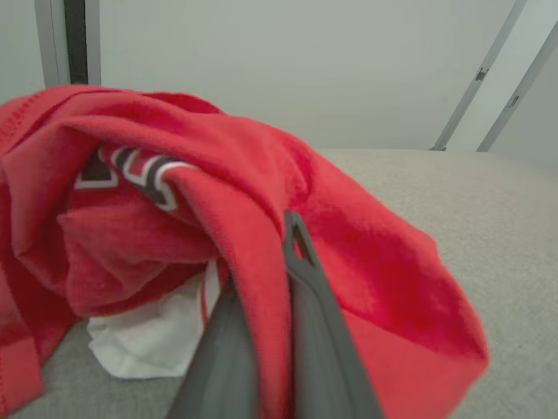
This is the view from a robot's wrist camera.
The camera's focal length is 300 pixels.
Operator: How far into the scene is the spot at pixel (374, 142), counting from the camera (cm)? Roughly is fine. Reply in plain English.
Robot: The spot at pixel (374, 142) sits 88 cm from the camera.
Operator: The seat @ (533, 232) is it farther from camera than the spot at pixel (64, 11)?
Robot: No.
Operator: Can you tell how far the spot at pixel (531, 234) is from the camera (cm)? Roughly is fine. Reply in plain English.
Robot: Seen from the camera, the spot at pixel (531, 234) lies at a depth of 30 cm.
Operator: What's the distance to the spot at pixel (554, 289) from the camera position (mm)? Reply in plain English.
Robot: In camera coordinates, the spot at pixel (554, 289) has a depth of 231 mm.
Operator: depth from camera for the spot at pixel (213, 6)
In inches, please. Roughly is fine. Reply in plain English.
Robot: The distance from the camera to the spot at pixel (213, 6) is 18 in.
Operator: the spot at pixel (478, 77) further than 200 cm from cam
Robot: No.
